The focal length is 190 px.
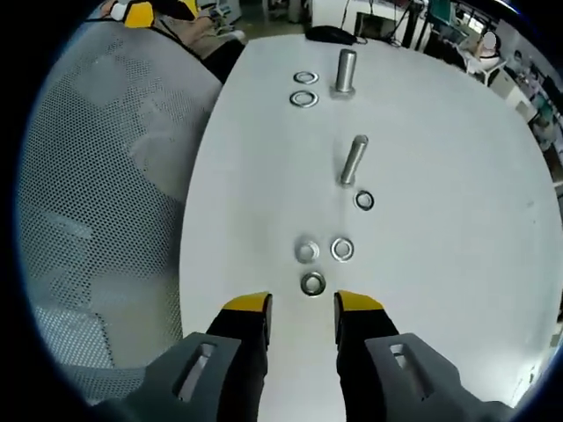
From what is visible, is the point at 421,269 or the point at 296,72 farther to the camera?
the point at 296,72

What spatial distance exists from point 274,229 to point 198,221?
0.249 feet

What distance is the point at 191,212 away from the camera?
16.4cm

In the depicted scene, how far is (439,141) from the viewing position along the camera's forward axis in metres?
0.17

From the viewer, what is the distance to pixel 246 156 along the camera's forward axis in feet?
0.59

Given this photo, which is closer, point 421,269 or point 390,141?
point 421,269

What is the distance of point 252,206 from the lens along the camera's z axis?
0.16 m

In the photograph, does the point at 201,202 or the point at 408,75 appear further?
the point at 408,75

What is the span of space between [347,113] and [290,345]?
9.52 inches

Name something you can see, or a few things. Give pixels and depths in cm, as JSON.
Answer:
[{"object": "washer", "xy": [312, 283], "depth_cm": 13.8}]

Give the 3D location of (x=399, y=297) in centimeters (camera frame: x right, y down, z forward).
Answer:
(8.9, 7.3, 12.8)

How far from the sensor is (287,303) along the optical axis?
0.13 m

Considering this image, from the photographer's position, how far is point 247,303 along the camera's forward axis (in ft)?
0.29

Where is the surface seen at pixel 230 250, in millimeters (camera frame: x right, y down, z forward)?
(-55, 33, 150)

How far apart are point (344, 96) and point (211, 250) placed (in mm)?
226

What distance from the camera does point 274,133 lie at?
186 millimetres

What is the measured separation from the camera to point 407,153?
0.17 metres

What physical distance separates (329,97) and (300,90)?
0.133ft
